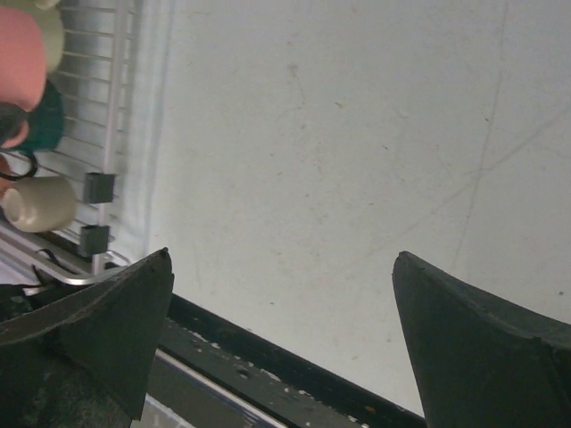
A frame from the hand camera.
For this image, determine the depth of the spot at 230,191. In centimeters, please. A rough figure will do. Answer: 40
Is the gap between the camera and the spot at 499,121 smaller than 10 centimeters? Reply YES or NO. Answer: NO
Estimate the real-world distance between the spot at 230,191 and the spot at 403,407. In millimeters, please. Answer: 259
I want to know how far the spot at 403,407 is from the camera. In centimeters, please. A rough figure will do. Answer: 34
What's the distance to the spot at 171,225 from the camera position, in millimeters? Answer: 445
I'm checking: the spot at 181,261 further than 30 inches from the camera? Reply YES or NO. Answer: NO
